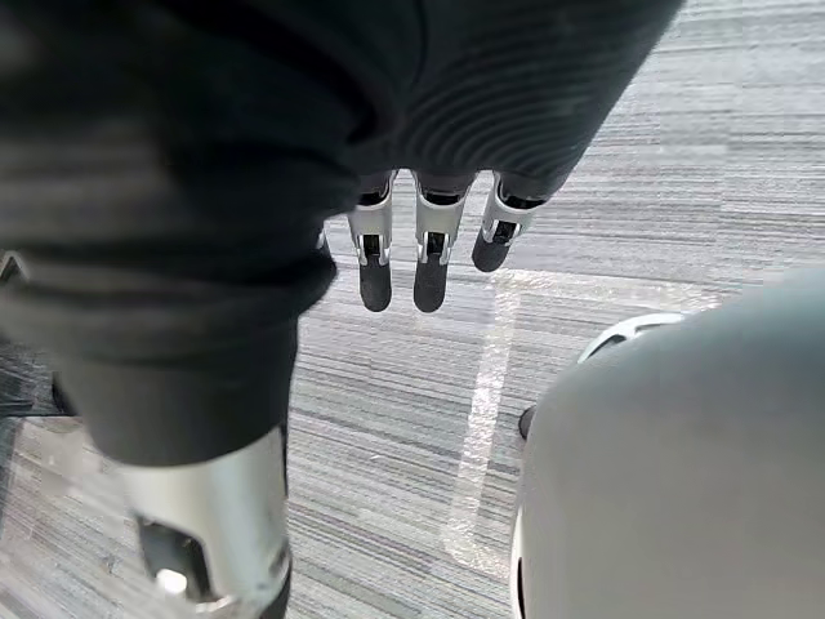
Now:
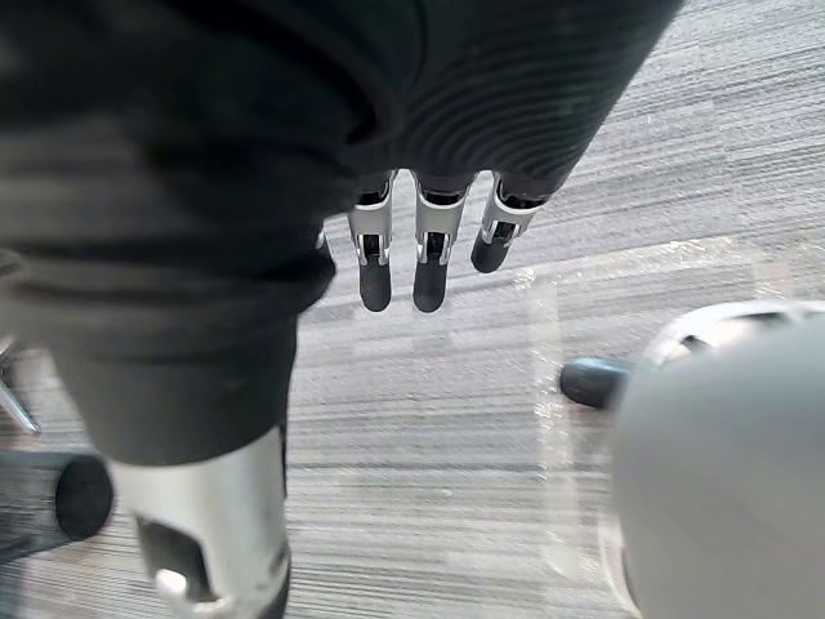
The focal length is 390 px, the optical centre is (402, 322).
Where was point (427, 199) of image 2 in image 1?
on the gripper
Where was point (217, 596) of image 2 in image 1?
on the gripper
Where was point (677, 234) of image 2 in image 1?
[647, 271]
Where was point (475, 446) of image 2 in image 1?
[408, 422]
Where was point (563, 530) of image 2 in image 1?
[463, 516]
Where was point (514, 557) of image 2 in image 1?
[415, 527]
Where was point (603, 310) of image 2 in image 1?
[557, 327]
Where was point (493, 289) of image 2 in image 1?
[466, 283]
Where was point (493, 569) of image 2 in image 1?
[394, 532]
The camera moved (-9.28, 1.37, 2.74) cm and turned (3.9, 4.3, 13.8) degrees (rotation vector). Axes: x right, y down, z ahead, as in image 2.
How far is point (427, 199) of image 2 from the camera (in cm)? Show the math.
Match in image 1: it moves with the camera, so can't triangulate
Depth by eye ~ 12.6 cm
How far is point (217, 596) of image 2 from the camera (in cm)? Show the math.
Match in image 1: it moves with the camera, so can't triangulate
Depth by eye ~ 5.3 cm
